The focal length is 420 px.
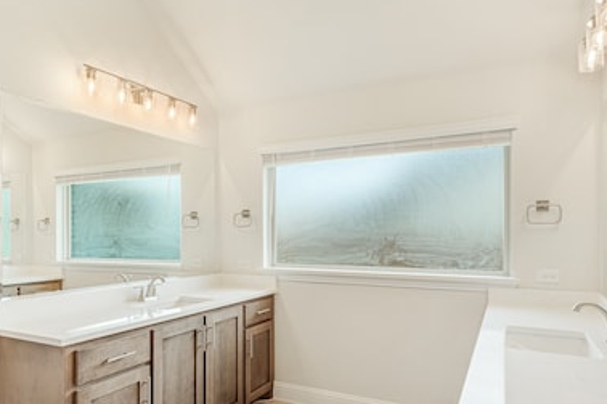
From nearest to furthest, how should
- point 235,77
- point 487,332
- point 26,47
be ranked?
point 487,332, point 26,47, point 235,77

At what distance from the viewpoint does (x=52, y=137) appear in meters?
2.53

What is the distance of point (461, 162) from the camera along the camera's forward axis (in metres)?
3.00

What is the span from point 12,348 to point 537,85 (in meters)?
3.33

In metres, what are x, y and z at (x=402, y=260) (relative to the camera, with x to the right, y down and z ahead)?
(0.75, 0.45, 3.13)

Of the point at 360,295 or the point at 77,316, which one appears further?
the point at 360,295

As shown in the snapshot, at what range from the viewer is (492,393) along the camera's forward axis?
48.0 inches

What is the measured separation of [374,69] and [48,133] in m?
2.19

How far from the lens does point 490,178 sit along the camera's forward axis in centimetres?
290

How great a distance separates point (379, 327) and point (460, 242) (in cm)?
85

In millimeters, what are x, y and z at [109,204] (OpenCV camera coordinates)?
(-1356, 27, 2923)

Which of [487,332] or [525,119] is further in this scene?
[525,119]

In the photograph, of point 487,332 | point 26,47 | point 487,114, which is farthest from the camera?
point 487,114

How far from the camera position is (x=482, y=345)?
1.73m

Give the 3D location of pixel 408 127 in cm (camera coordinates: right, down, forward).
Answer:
(76, -53, 308)

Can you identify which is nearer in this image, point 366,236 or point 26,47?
point 26,47

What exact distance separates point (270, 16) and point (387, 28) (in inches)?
32.1

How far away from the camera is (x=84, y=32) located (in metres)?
2.71

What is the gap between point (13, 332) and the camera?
1916mm

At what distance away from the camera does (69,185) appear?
2.67m

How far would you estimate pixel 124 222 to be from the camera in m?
3.03

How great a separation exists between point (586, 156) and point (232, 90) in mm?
2622

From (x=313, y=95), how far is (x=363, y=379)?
7.39ft
